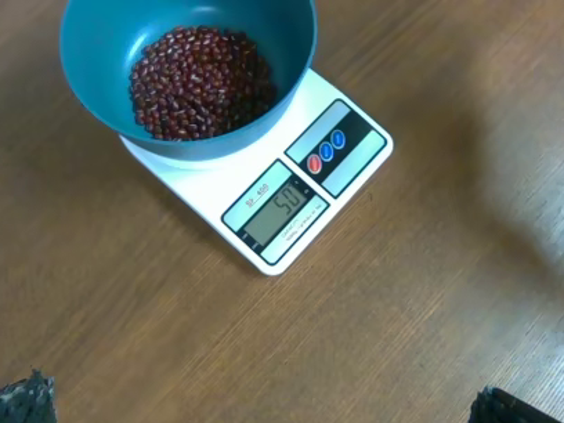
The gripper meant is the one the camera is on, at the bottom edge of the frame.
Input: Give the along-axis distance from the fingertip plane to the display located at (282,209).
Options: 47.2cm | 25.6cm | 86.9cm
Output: 25.6cm
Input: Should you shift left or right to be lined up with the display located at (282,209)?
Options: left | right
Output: right
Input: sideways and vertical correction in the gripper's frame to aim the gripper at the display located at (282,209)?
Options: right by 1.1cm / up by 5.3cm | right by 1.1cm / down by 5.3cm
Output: right by 1.1cm / down by 5.3cm
